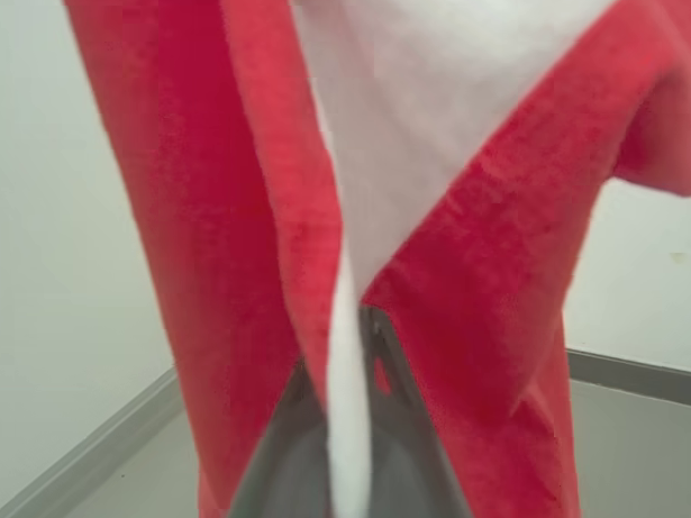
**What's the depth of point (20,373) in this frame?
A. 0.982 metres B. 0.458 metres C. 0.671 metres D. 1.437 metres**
C.

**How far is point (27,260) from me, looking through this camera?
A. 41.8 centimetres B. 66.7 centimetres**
B.

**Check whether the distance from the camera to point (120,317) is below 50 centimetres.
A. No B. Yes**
A.

